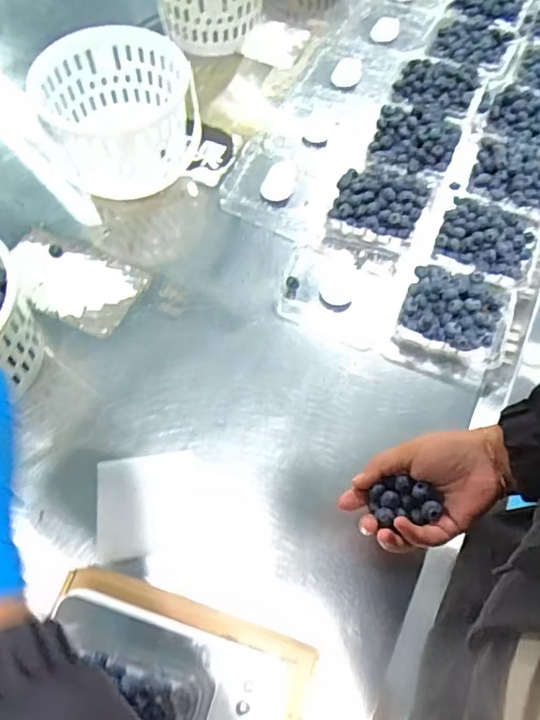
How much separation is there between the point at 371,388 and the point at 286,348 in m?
0.10

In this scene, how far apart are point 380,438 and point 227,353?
0.624 ft

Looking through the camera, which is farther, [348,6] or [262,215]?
[348,6]

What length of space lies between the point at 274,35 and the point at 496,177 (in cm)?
45.1

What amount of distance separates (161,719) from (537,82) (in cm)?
86.5

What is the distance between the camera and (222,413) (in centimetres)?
56.3

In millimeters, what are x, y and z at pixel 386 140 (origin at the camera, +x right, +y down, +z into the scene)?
(150, -283, 697)

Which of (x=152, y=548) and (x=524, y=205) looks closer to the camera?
(x=152, y=548)

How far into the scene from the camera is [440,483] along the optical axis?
43.5 centimetres

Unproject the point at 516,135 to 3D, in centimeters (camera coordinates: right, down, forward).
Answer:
(32.3, -29.4, 71.0)

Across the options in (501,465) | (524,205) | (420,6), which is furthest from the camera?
(420,6)

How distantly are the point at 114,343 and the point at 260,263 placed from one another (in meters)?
0.20

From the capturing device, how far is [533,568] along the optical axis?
18.6 centimetres

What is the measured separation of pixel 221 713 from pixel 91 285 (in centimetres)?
45.5

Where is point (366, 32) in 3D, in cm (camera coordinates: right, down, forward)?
(15.5, -52.5, 86.8)

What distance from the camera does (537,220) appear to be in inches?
26.12

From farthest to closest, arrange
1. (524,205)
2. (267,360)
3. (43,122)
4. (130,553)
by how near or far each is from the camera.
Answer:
(43,122) > (524,205) > (267,360) > (130,553)

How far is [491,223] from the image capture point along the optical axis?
0.63m

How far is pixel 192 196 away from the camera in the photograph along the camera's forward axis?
72.1cm

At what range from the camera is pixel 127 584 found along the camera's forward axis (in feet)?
1.50

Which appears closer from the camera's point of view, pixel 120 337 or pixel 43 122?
pixel 120 337

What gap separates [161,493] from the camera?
530 mm

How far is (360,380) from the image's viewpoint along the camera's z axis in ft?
1.89
